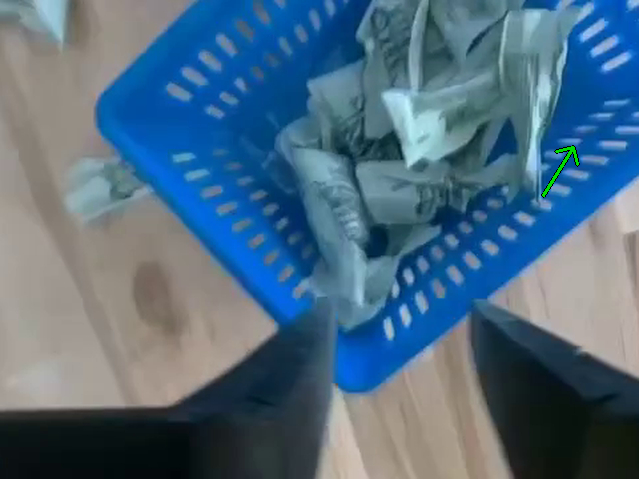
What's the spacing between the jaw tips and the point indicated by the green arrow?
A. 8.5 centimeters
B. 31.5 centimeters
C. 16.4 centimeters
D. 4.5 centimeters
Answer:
A. 8.5 centimeters
